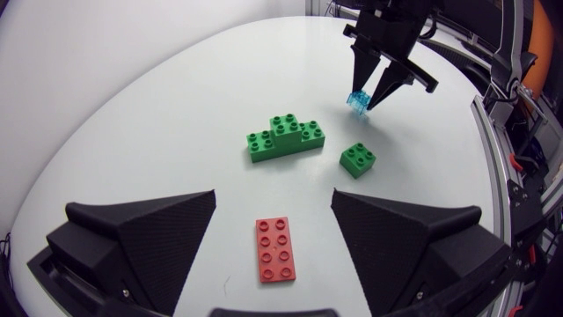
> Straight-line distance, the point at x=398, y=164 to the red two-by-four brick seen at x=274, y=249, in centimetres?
Straight line: 19.1 centimetres.
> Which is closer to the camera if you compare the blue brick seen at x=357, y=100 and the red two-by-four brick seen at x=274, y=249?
The red two-by-four brick is closer to the camera.
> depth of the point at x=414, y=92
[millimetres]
It's about 340 millimetres away.
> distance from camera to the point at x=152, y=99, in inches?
Close to 14.8 inches.
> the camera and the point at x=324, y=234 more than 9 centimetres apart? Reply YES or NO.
YES
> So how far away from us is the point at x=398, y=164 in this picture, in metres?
That's 0.228 metres.
